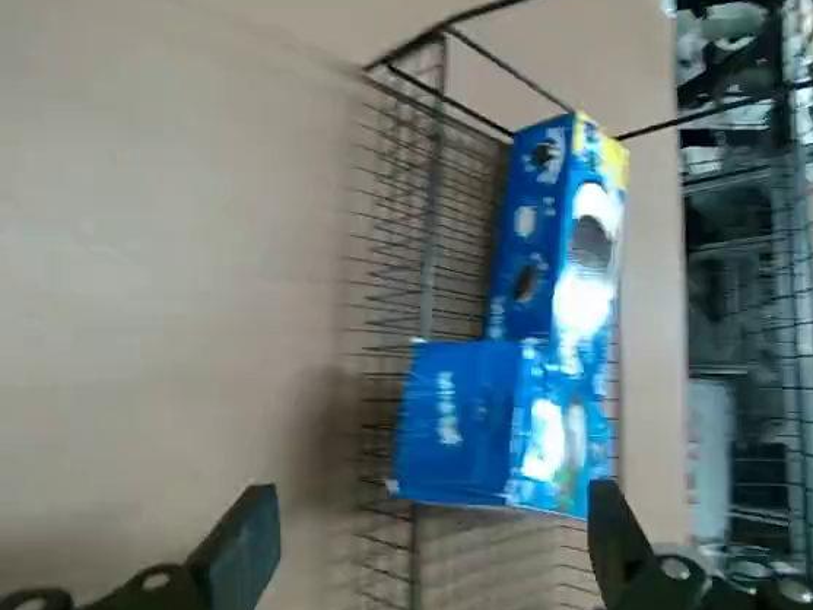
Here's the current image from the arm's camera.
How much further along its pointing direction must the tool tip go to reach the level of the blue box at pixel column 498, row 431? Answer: 5.8 centimetres
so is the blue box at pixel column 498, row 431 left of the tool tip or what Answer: no
